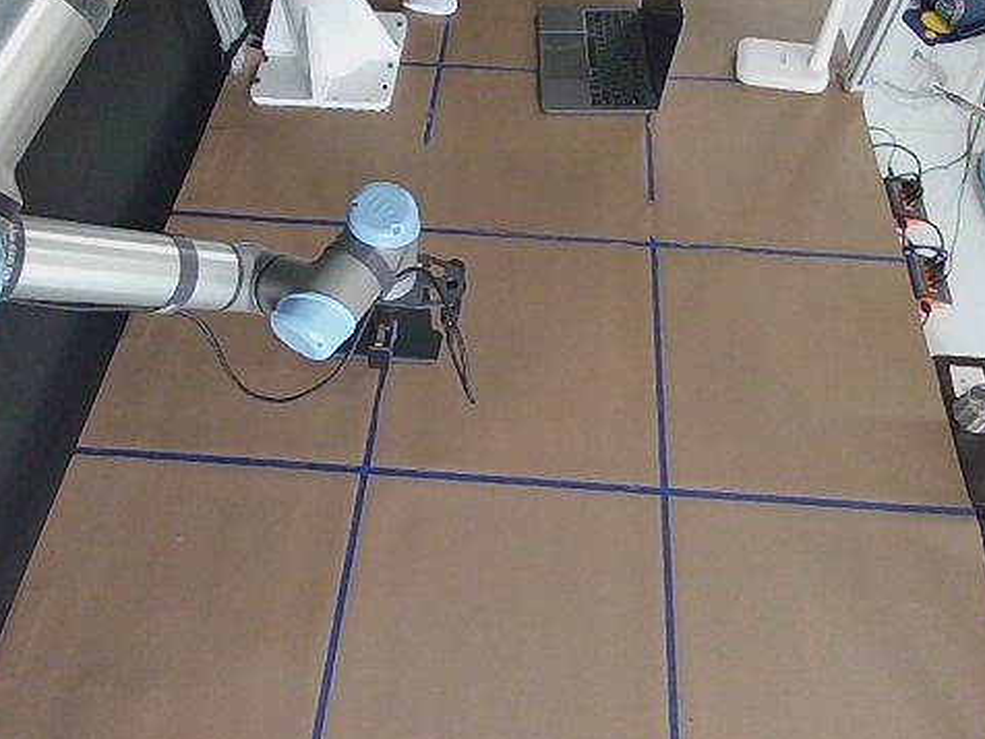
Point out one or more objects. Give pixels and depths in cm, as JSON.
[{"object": "black mouse pad", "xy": [394, 334], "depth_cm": 99.3}, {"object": "grey open laptop", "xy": [605, 61], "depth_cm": 147.4}, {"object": "space pattern pencil case", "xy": [946, 1], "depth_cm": 172.7}, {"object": "orange black electronics board", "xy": [926, 270], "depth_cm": 129.0}, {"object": "metal rod tool", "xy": [973, 106], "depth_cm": 155.5}, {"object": "white computer mouse", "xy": [431, 1], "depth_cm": 156.1}]
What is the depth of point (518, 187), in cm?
130.3
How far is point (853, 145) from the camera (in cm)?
136.1
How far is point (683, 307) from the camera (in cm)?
116.9
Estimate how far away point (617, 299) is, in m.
1.181
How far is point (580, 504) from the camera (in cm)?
99.8
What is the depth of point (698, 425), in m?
1.059
